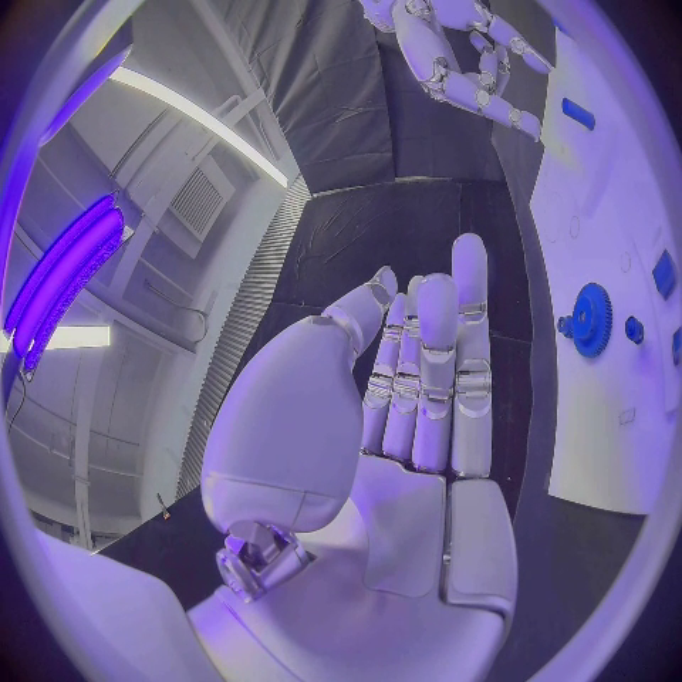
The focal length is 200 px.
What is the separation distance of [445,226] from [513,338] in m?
0.550

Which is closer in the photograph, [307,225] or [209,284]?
[307,225]

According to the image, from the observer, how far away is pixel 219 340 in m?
1.381

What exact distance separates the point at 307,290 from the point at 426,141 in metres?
1.006

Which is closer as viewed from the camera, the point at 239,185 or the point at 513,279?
the point at 513,279

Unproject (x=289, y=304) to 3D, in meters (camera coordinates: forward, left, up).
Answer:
(1.104, 0.326, 0.175)

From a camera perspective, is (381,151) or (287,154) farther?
(287,154)

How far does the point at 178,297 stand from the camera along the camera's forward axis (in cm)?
143.7

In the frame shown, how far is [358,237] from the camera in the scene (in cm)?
103.5

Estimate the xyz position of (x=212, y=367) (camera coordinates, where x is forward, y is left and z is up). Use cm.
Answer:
(133.5, 106.1, -16.4)

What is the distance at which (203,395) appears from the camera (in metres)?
1.276

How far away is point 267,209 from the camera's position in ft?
5.780

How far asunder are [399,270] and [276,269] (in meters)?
0.860

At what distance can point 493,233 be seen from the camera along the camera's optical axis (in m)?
0.752

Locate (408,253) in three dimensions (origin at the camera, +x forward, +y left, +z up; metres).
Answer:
(0.886, -0.315, 0.348)

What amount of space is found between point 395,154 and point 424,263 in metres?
0.650

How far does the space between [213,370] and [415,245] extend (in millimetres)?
1558

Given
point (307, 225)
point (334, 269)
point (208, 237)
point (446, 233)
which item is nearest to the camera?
point (446, 233)

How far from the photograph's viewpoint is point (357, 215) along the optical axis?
109.6cm

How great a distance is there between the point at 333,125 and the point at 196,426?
1.863 meters

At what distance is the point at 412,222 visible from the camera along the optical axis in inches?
36.54

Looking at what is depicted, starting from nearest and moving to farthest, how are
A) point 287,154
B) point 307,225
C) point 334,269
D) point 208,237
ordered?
point 334,269 → point 307,225 → point 208,237 → point 287,154

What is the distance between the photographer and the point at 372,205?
1071 mm
